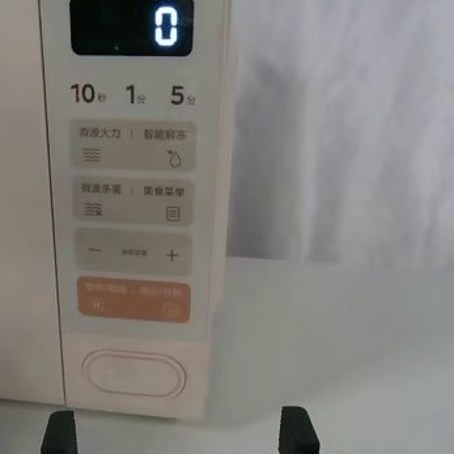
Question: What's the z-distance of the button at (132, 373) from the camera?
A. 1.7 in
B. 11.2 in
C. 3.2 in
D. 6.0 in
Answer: B

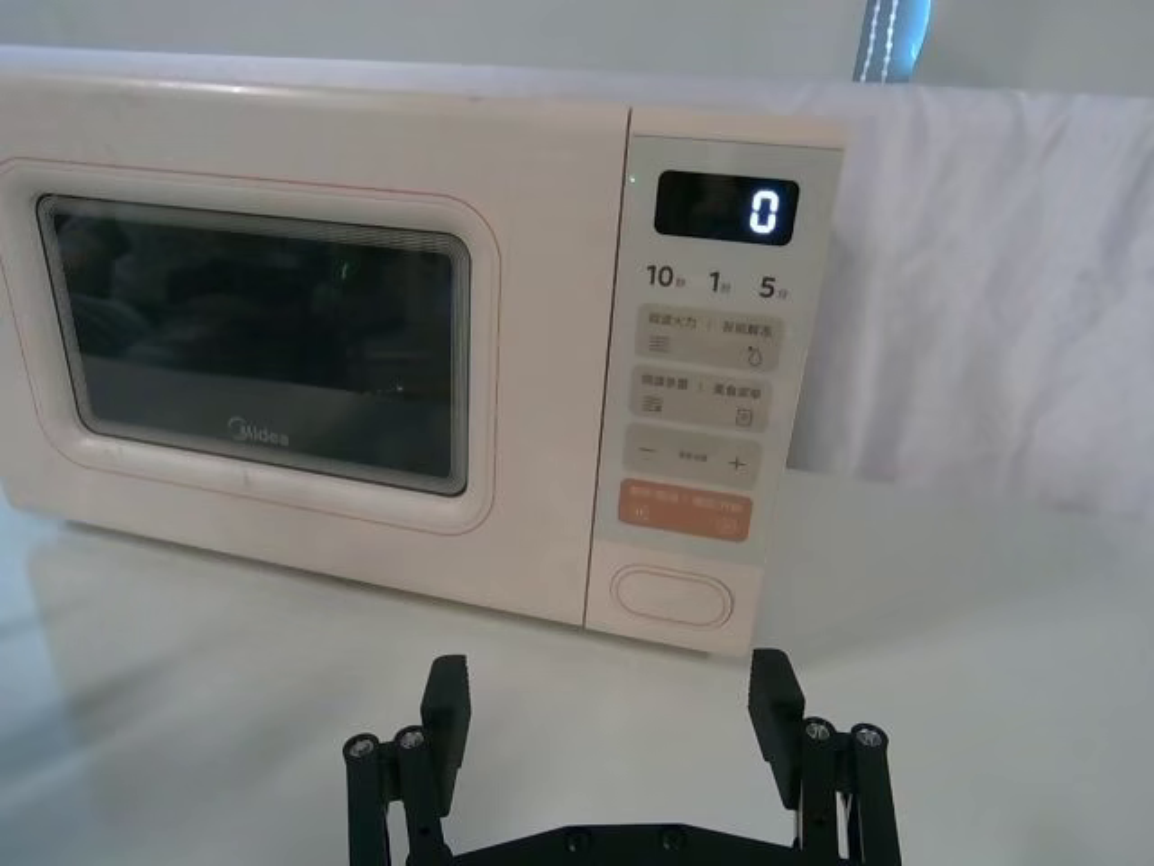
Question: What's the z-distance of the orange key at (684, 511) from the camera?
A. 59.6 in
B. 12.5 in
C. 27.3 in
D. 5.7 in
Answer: B

